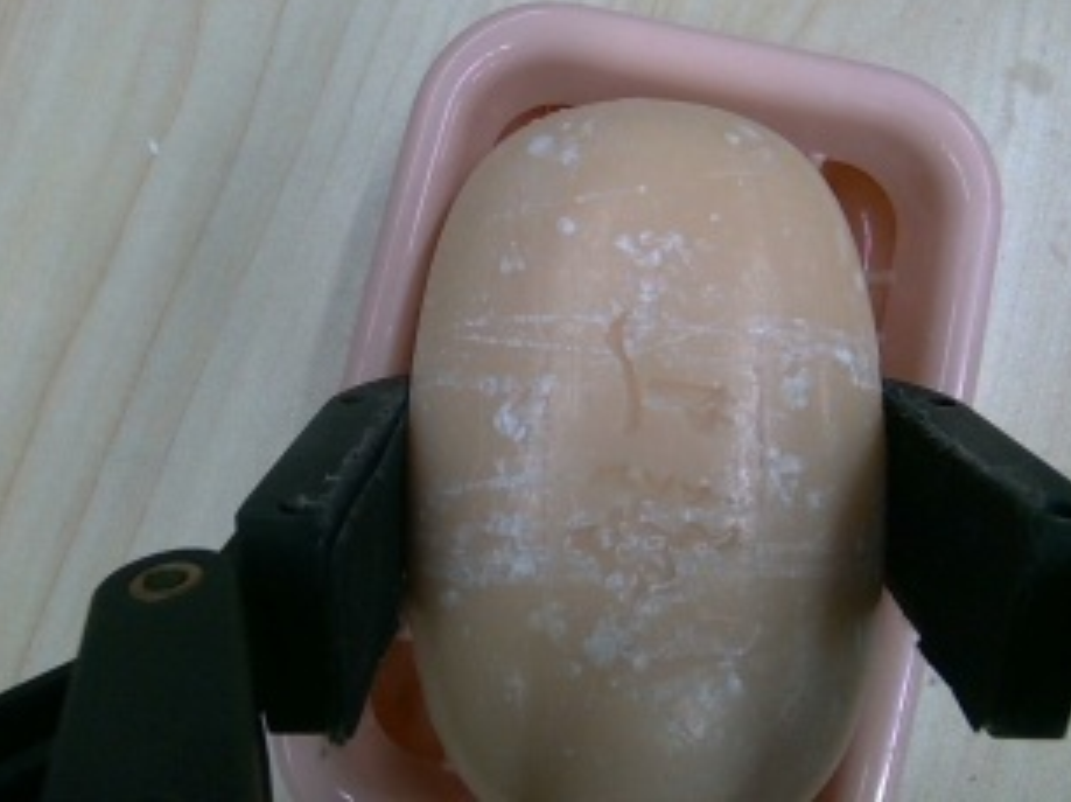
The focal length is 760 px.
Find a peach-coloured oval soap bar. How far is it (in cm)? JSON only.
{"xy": [649, 443], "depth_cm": 7.4}
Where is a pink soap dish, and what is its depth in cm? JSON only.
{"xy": [547, 57], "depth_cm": 12.1}
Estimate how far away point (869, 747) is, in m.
0.099
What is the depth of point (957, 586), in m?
0.077
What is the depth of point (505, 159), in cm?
8.9
